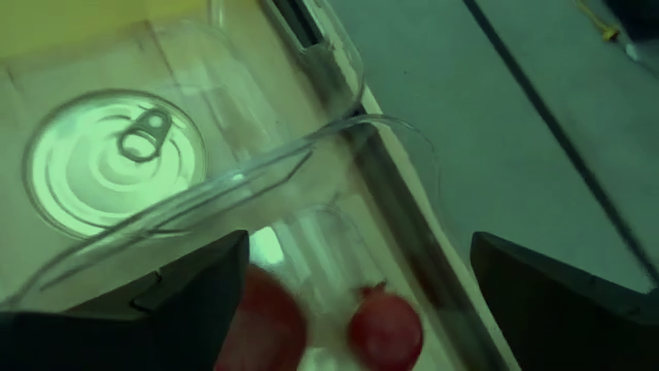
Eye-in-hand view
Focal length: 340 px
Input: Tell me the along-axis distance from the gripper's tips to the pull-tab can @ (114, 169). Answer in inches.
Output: 2.8 inches.
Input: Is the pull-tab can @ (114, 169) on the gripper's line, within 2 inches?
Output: No.
